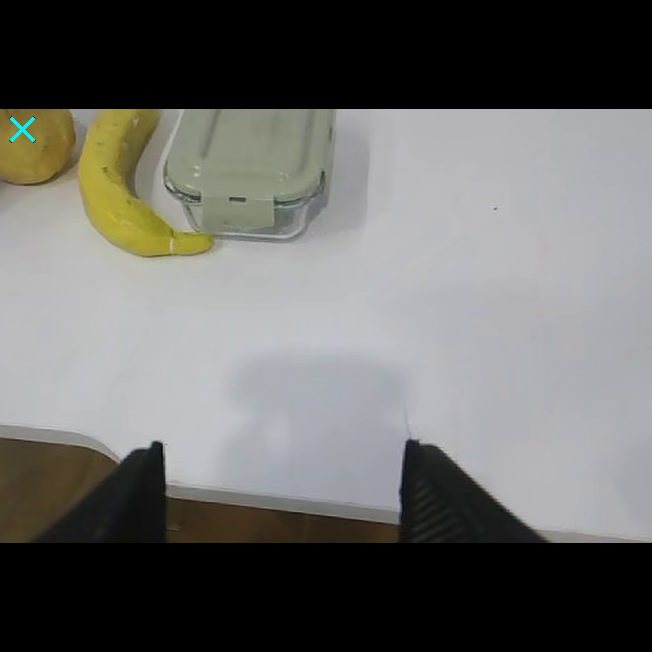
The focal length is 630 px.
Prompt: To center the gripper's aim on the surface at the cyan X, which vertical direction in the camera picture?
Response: up

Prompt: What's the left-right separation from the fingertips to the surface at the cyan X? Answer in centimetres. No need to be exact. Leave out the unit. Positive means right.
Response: -17

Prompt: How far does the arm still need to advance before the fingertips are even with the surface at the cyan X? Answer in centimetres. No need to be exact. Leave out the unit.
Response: 38

